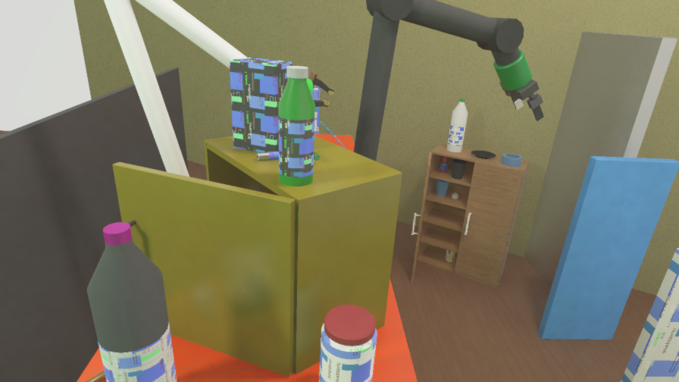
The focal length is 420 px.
At what distance from the camera does the battery located at (267, 156) appear? (in meters) Just the number.
=> 0.725
Report the depth value at the jar located at (348, 345). (in meters) Just the number.
=> 0.596
Please compare the box located at (257, 102) and the bottle located at (296, 129) and say which is nearer to the camera.
=> bottle
How far does the camera sit from the spot at (651, 234)? (in meters) Just the number.
=> 1.952
Taking depth into account, what's the distance between the battery located at (267, 156) and the box located at (257, 102)? (in meters) Just the number.
=> 0.098
